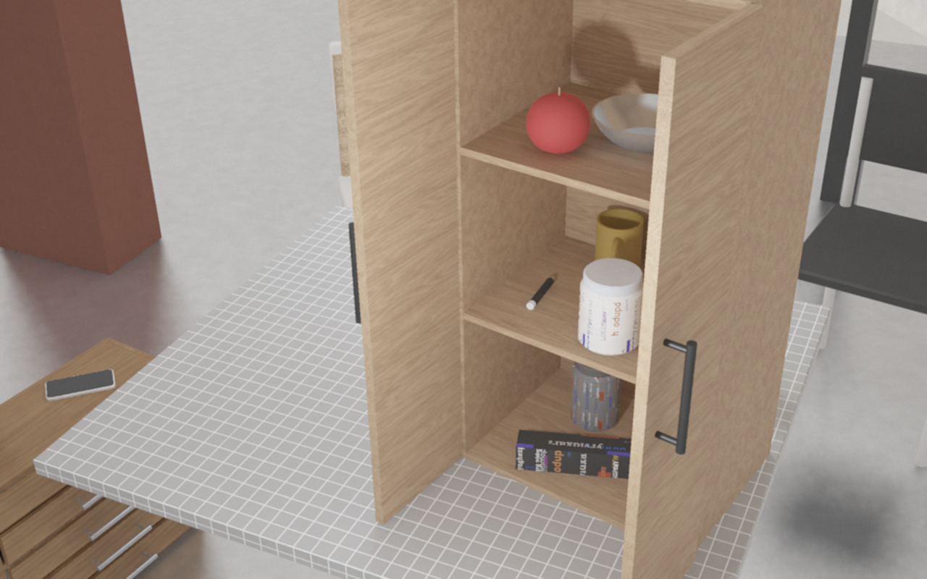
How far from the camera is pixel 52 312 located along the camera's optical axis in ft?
11.685

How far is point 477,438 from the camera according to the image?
1712mm

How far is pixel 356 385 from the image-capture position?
1861mm

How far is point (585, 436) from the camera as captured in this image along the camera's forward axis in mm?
1662

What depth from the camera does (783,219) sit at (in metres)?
1.413

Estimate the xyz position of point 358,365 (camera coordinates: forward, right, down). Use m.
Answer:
(1.910, -0.173, 0.125)

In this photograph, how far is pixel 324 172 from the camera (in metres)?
4.383

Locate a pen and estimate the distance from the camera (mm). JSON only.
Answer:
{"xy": [540, 292], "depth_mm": 1590}

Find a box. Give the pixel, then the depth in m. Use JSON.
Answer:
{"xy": [573, 454], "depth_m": 1.633}

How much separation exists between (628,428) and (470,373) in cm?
27.7

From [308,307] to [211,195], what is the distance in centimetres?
229.4

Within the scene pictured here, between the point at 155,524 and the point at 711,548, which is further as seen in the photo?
the point at 155,524

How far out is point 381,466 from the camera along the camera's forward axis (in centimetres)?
152.9

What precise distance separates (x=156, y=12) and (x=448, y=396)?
500.6cm

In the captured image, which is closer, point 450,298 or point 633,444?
point 633,444

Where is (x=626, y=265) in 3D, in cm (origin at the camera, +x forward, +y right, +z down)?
(146.5, 20.7, -3.1)

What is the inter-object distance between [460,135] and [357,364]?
0.599 meters

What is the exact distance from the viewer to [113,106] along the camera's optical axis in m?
3.590

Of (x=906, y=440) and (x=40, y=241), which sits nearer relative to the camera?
(x=906, y=440)
